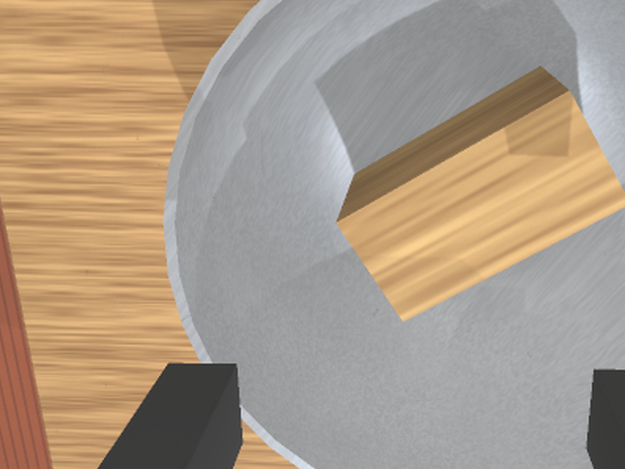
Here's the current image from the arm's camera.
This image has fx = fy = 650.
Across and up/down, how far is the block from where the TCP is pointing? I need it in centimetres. right: 1.7, then up: 3.3
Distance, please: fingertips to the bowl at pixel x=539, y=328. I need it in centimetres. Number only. 10.0
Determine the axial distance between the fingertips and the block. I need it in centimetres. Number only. 4.5
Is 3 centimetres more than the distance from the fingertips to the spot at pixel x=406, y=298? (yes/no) no
